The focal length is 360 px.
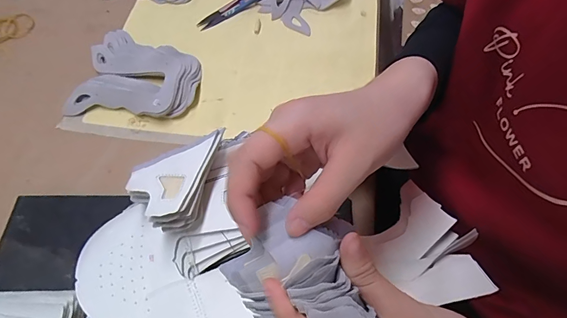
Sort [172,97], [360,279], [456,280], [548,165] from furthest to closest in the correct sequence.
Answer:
[172,97]
[456,280]
[548,165]
[360,279]

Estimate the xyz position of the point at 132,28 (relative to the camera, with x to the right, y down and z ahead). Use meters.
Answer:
(-0.192, -0.166, 0.453)

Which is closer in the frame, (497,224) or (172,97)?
(497,224)

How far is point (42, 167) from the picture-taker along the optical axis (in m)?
0.366

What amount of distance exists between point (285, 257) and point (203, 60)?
0.302 m

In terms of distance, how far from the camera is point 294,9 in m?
0.465

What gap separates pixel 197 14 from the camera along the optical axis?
45.9 cm

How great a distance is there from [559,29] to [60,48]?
0.497 metres

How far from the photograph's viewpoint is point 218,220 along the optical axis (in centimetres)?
28.5

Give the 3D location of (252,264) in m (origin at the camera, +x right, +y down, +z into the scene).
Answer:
(-0.018, 0.061, 0.210)

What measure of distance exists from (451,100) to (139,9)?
1.292 ft

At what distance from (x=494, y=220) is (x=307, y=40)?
28.4 cm

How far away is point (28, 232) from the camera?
31.4 cm

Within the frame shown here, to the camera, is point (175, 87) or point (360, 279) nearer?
point (360, 279)

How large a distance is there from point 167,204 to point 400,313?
16.8cm

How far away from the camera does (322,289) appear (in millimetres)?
181

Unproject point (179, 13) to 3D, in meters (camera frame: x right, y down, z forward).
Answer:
(-0.135, -0.189, 0.465)

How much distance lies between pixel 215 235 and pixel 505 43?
25.3cm

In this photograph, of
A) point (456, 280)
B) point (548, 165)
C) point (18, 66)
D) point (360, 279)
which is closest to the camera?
point (360, 279)

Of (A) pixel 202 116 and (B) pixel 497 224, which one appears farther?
(A) pixel 202 116

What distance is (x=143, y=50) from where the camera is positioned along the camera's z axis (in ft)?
1.364

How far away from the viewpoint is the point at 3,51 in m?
0.436

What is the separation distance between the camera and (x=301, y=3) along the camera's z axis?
46.9cm
